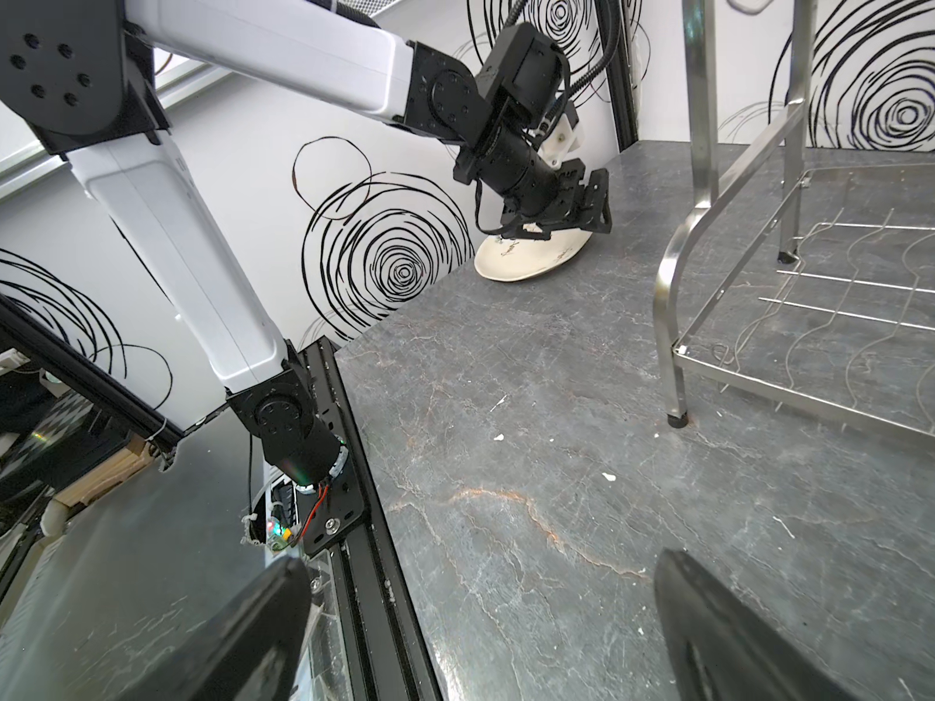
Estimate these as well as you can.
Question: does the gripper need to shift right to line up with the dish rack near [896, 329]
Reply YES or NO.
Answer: YES.

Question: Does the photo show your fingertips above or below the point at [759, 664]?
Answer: Above.

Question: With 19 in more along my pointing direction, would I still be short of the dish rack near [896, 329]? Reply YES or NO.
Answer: NO.

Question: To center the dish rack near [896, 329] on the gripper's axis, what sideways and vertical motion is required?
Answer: 13.5 in right, then 1.7 in down.

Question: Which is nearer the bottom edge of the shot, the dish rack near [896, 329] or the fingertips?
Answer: The fingertips.

